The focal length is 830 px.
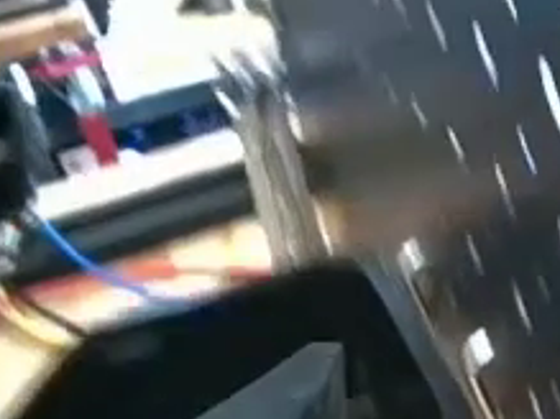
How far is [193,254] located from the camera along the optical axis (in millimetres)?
576

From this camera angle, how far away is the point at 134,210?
0.63 m

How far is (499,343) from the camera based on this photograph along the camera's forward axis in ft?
0.55

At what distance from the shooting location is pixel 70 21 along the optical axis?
1795 mm

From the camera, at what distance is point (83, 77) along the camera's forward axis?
1820 mm

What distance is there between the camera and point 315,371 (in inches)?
3.73

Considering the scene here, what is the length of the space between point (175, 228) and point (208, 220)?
22 millimetres

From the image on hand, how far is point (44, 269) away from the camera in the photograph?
0.58 meters

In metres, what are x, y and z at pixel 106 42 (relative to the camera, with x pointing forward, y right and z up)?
(1.835, -0.338, 0.339)

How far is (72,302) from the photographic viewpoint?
1.810 feet

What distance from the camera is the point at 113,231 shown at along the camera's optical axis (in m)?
0.60

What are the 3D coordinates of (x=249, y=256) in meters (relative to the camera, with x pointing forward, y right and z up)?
(0.552, -0.017, -0.031)

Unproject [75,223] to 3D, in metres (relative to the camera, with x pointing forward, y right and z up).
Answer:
(0.627, -0.137, -0.011)
